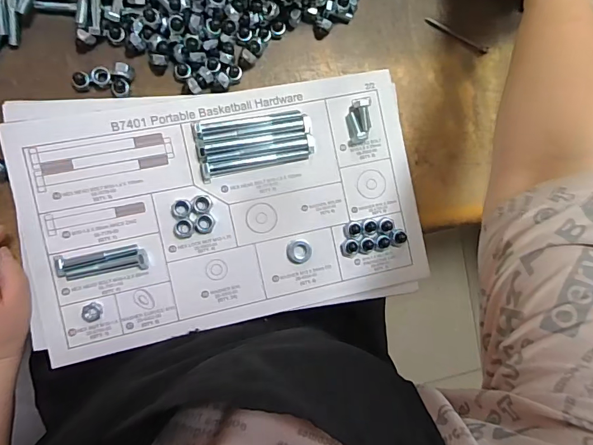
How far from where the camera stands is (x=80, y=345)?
14.98 inches

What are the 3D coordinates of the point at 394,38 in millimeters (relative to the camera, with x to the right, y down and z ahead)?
(106, -200, 446)

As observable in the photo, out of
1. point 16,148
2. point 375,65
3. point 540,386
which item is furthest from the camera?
point 375,65

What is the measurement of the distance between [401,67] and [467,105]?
3.42 inches

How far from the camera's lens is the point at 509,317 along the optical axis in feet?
0.766

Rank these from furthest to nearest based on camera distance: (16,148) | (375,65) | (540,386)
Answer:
(375,65)
(16,148)
(540,386)

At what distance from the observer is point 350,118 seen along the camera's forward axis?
42.2cm

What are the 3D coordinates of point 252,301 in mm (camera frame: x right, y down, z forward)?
(-44, 79, 410)

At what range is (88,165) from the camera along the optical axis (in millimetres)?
386

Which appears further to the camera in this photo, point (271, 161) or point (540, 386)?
point (271, 161)

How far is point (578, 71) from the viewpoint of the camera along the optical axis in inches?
11.15

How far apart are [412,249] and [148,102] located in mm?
305

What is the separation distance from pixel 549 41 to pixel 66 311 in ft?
1.517

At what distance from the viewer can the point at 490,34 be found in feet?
1.543

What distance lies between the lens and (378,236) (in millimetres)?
426

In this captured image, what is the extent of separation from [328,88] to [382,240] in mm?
167

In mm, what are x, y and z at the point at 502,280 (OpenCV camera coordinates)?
(123, 35, 246)

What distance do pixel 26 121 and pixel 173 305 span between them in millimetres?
217

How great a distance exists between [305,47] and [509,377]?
1.167 ft

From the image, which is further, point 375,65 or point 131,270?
point 375,65

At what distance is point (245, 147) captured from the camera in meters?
0.405

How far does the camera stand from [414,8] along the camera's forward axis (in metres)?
0.452
